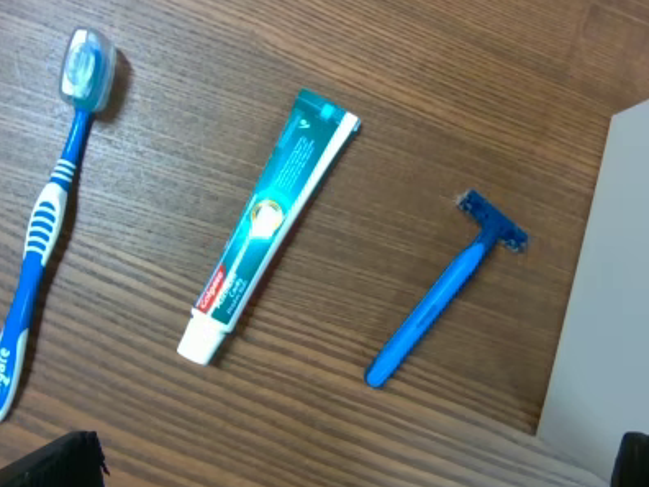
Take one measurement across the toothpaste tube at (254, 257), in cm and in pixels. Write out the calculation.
Physical size ≈ 14.2 cm
Endpoints: (202, 363), (331, 104)
Size in the image = √((331 − 202)² + (363 − 104)²) = 289 px
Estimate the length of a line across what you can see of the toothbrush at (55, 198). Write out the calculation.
Physical size ≈ 18.2 cm
Endpoints: (2, 418), (97, 31)
Size in the image = √((97 − 2)² + (418 − 31)²) = 398 px
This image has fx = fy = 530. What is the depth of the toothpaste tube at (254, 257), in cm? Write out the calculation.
Depth = focal length × physical size / size in the image = 530 × 14.2 / 289 = 26.0 cm
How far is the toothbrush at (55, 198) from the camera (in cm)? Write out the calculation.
Depth = focal length × physical size / size in the image = 530 × 18.2 / 398 = 24.2 cm
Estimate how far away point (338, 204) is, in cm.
27.3
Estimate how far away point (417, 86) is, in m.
0.279
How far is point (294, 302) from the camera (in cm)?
27.0
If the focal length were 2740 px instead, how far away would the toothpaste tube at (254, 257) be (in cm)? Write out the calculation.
Depth = focal length × physical size / size in the image = 2740 × 14.2 / 289 = 134.6 cm
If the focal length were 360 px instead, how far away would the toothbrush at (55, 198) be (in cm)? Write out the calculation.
Depth = focal length × physical size / size in the image = 360 × 18.2 / 398 = 16.5 cm
